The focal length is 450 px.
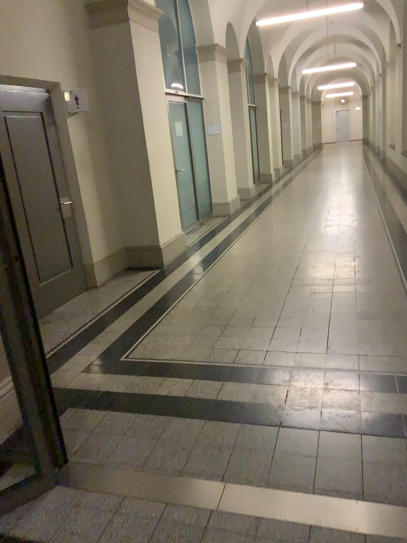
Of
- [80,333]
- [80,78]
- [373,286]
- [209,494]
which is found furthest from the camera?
[80,78]

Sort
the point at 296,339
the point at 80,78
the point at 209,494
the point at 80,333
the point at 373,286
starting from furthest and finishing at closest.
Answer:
the point at 80,78 > the point at 373,286 > the point at 80,333 > the point at 296,339 > the point at 209,494

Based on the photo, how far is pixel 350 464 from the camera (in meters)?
2.03

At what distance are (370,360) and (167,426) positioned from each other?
1.37 m

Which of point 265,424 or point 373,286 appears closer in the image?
point 265,424

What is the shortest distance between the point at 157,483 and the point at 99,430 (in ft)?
1.85

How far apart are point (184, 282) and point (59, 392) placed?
2208 millimetres

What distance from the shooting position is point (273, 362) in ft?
9.87

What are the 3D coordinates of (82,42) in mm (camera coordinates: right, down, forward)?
(-1310, -2437, 4938)

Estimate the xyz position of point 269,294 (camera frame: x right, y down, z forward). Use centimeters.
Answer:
(62, 27, 423)

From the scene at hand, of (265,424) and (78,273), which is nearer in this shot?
(265,424)

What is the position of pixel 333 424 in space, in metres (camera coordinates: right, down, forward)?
(0.67, 0.81, 2.31)

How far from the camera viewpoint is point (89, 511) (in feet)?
6.36

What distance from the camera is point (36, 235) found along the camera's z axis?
4.29 m

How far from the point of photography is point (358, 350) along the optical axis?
3.04 m

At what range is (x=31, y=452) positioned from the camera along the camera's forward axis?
2223 millimetres

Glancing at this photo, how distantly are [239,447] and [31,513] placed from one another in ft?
3.20

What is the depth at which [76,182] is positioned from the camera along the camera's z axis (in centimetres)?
479

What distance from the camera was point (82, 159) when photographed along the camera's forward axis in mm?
4898

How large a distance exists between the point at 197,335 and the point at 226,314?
452 mm

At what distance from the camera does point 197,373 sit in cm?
300

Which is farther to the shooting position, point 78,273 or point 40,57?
point 78,273

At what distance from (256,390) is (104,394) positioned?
948 millimetres
